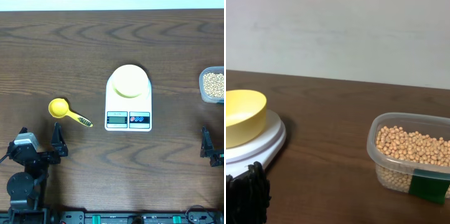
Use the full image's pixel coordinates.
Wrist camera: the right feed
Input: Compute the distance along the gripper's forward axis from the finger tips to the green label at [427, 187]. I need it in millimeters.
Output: I'd say 123mm.
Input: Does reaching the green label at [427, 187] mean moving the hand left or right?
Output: Going by the photo, right.
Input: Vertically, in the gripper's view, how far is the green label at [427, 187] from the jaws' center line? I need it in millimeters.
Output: You need 125mm down.
